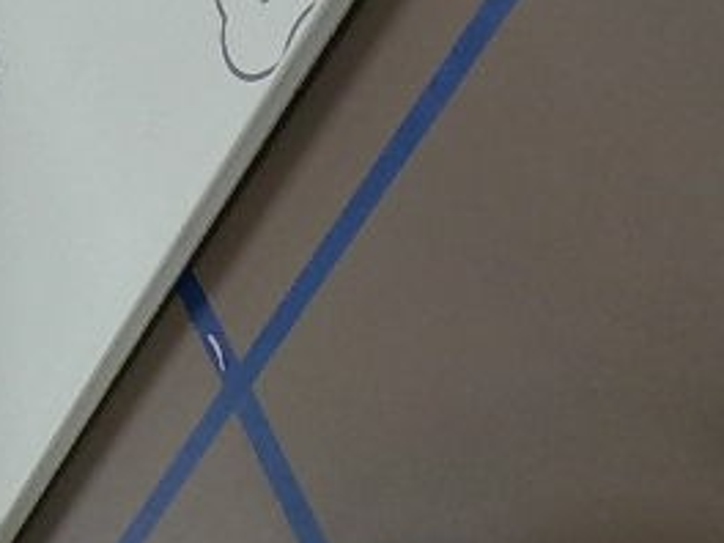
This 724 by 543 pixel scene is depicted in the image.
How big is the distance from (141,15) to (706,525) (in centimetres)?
29.9

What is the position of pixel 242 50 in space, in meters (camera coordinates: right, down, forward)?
(-0.038, -0.070, 0.415)

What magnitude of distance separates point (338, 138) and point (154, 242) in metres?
0.094

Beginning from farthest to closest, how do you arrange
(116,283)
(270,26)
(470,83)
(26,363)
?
(26,363)
(116,283)
(270,26)
(470,83)

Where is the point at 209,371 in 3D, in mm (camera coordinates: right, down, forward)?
(-48, 32, 406)

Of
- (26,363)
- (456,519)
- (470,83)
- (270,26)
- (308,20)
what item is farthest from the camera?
(26,363)

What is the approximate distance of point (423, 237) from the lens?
338mm

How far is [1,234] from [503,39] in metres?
0.277

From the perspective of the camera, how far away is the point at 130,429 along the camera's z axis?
43.7 centimetres

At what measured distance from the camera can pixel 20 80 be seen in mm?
539

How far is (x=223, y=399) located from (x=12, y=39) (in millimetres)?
231

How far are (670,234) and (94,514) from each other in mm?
252

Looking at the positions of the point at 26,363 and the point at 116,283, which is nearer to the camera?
the point at 116,283

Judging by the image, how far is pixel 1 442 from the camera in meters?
0.502

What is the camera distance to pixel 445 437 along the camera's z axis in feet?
1.050

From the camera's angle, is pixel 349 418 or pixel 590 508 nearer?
pixel 590 508

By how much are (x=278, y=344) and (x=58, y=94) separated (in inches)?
7.26

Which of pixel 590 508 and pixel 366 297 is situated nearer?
pixel 590 508

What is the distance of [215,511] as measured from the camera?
0.391 metres

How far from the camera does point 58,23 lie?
0.521 meters

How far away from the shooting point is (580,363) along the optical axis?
29.0 centimetres

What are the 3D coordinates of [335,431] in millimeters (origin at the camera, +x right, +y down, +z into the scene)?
(-7, 45, 354)

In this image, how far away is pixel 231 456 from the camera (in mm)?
389
